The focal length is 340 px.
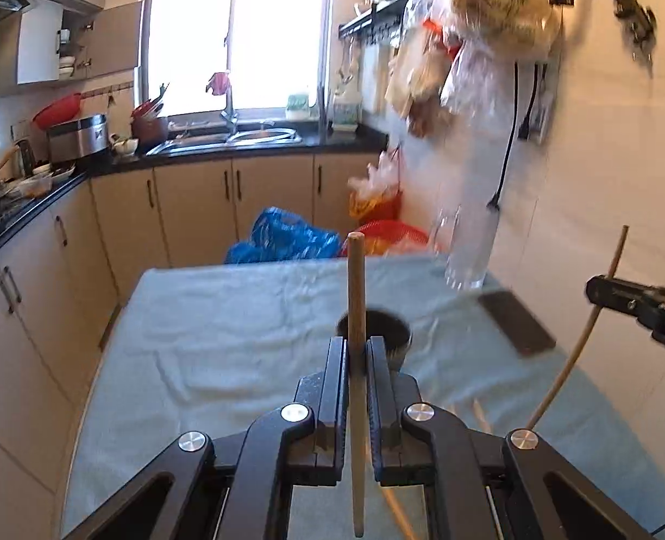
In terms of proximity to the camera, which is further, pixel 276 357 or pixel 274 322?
pixel 274 322

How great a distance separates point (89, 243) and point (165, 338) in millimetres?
1209

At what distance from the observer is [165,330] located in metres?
0.470

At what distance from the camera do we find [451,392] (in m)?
0.393

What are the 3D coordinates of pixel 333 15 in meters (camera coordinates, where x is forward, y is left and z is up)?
(1.538, 0.026, 1.483)

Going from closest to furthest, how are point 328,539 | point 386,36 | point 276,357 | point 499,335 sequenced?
point 328,539
point 276,357
point 499,335
point 386,36

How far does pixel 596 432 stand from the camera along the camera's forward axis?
300 mm

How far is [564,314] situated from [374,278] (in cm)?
41.9

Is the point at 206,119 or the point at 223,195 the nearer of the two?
the point at 223,195

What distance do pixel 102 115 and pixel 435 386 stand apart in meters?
1.766

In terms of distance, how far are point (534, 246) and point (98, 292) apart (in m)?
1.739

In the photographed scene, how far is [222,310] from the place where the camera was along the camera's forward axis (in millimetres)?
524

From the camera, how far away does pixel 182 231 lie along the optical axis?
1.468 metres

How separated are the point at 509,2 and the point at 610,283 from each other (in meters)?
0.573

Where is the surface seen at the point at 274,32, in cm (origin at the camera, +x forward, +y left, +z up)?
(160.3, 37.4, 140.2)

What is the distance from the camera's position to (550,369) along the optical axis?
0.413 metres

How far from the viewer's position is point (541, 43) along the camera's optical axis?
1.417 ft

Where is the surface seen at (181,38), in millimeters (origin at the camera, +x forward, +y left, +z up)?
(1494, 936, 1362)

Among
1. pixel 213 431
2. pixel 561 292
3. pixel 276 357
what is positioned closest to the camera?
pixel 213 431

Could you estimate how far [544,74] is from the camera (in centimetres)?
52.0

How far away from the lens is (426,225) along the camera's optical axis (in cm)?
117.6

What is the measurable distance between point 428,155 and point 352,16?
3.950 feet

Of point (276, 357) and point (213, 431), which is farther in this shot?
point (276, 357)
